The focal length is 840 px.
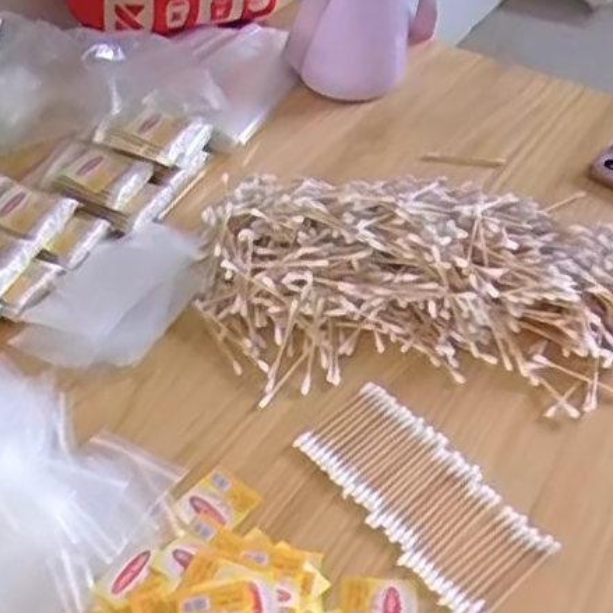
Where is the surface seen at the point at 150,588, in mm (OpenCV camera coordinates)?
(-87, 156, 480)

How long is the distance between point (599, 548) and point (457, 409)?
124mm

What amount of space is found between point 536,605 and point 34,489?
0.953ft

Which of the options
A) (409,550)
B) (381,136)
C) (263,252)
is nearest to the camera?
(409,550)

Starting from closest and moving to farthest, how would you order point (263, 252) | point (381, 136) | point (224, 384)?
1. point (224, 384)
2. point (263, 252)
3. point (381, 136)

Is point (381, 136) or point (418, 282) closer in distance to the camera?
point (418, 282)

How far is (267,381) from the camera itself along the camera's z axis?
58.2cm

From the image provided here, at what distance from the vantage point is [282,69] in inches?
33.01

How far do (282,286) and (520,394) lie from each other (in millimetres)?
182

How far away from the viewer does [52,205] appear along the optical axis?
66.7cm

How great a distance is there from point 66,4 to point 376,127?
1.199 ft

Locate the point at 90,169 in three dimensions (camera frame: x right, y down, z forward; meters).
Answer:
(-0.178, -0.113, 0.691)

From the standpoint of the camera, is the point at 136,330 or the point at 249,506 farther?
the point at 136,330

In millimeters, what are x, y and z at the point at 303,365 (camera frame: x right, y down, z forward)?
(-2, 40, 588)

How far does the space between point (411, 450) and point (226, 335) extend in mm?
157

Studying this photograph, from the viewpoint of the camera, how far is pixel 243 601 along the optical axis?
1.539 ft

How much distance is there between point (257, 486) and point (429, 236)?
21.5cm

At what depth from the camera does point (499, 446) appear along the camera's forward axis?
547 millimetres

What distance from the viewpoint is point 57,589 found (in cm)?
47.4

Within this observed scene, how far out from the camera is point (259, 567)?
0.485 m

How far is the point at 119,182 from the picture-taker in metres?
0.691

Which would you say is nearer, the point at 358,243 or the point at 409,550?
the point at 409,550

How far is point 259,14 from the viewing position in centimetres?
95.1
